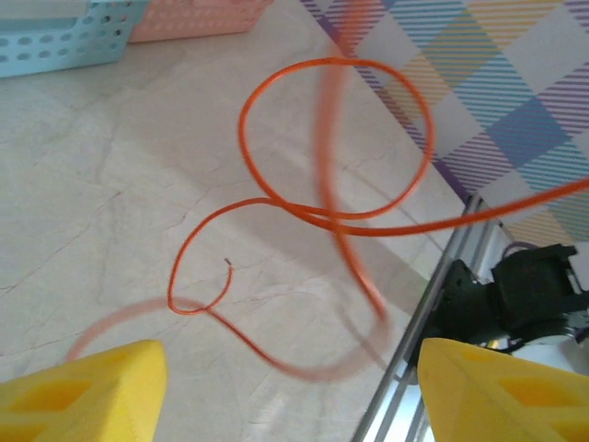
If a grasp were aimed at the exact centre of this view, on which side of the gripper would the perforated pink plastic basket at pixel (170, 18) be, left or right?
Left.
If someone looks at this photo as it is, which side, right or left, should they search for the blue basket at pixel (43, 45)?
Left.
